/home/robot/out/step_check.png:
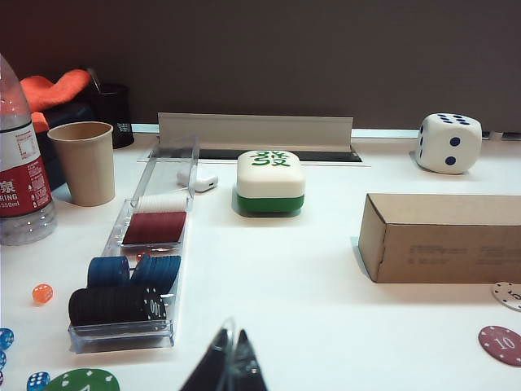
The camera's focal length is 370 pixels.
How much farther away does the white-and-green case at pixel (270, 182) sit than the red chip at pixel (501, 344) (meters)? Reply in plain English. By about 0.148 meters.
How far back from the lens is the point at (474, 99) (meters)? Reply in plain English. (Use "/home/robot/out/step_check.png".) The depth is 0.728 meters.
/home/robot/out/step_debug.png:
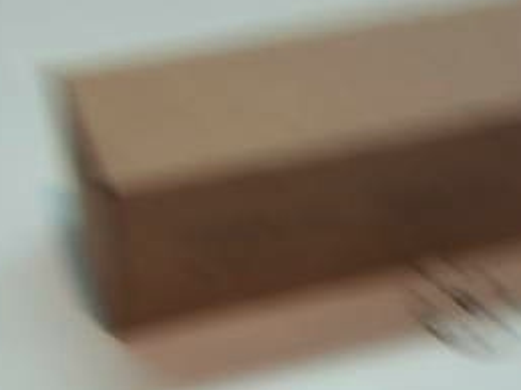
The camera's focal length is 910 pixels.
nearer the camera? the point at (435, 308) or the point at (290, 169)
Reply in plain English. The point at (290, 169) is nearer the lens.
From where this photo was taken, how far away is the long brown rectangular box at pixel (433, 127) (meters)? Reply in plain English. Roughly 0.312 meters.
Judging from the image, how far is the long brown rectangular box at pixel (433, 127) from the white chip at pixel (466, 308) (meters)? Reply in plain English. Around 0.075 meters.
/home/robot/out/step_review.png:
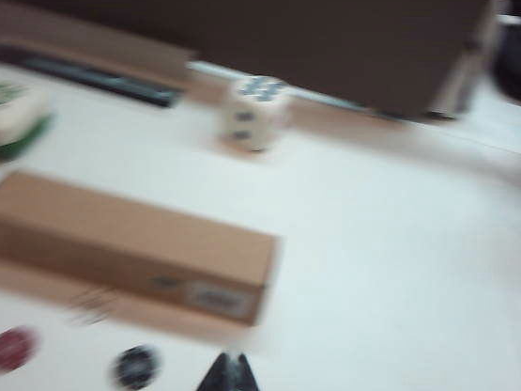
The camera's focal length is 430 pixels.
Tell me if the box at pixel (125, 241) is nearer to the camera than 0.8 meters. yes
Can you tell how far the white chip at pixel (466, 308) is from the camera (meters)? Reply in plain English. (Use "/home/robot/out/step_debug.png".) Roughly 0.346 meters from the viewpoint.
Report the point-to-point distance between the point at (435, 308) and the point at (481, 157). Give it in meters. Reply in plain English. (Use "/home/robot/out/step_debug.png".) About 0.058 meters.
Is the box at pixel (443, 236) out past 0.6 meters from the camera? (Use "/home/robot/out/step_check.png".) no
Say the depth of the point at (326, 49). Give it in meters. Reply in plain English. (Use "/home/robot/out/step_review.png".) Somewhere near 0.685 meters.
